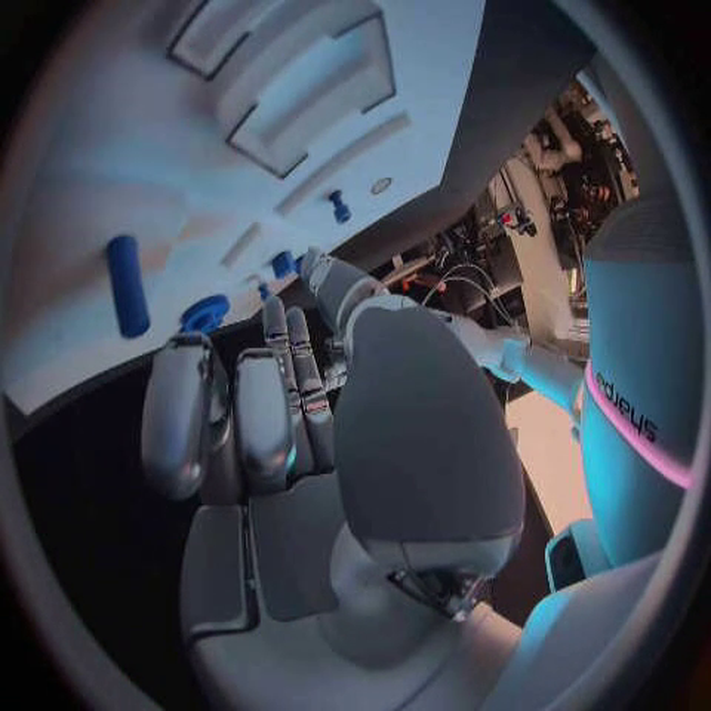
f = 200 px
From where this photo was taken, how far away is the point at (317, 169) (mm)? About 113 millimetres.
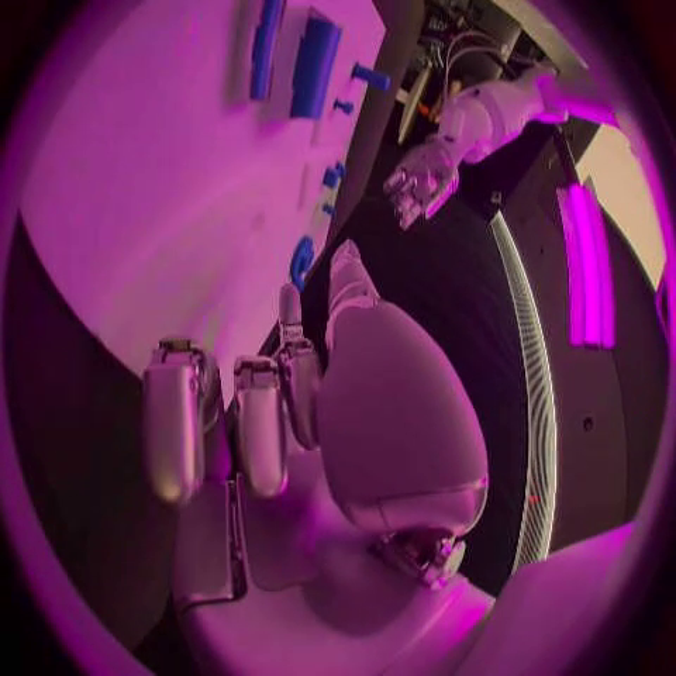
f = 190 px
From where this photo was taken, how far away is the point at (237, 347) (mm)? About 222 millimetres.
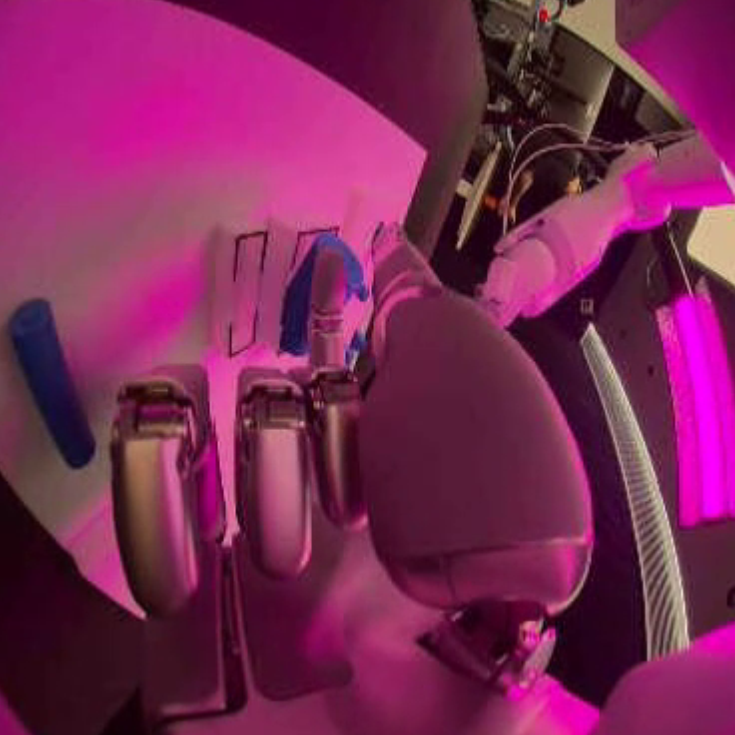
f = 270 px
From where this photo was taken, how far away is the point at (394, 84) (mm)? About 163 millimetres.
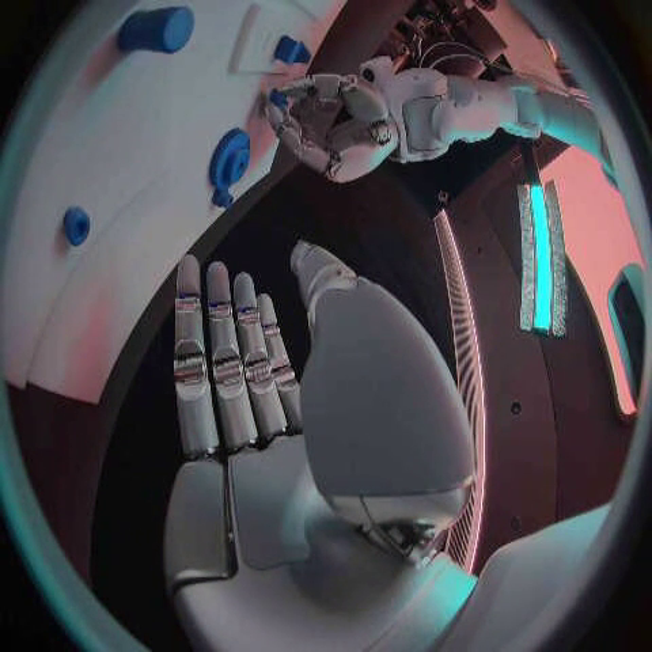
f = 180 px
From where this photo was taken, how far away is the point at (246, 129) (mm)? About 153 millimetres.
